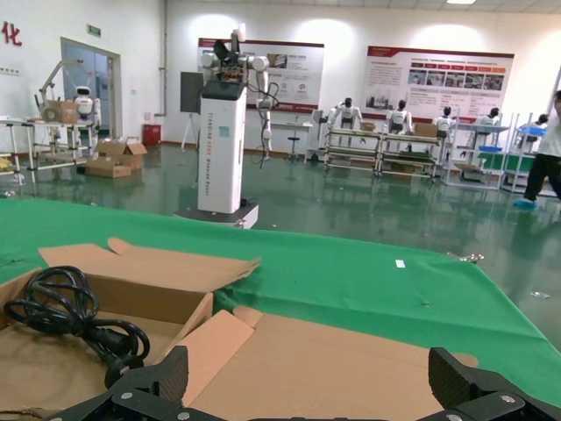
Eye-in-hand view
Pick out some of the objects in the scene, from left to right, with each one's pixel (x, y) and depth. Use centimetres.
white metal rack: [10, 124], 369.8 cm
black power cable: [59, 300], 36.8 cm
metal workbench: [64, 155], 465.7 cm
green exit sign: [92, 30], 553.9 cm
brown cardboard box: [108, 167], 459.8 cm
red box: [152, 133], 692.1 cm
brown cardboard box: [167, 295], 44.9 cm
white humanoid robot: [228, 74], 257.1 cm
brown cardboard box: [246, 364], 36.4 cm
metal workbench: [348, 158], 655.8 cm
white humanoid robot: [349, 113], 639.8 cm
brown cardboard box: [365, 125], 643.1 cm
white humanoid robot: [399, 121], 636.5 cm
brown cardboard box: [422, 130], 623.4 cm
metal workbench: [428, 160], 615.5 cm
white humanoid robot: [443, 123], 607.9 cm
white metal rack: [455, 170], 624.4 cm
white metal rack: [514, 181], 546.7 cm

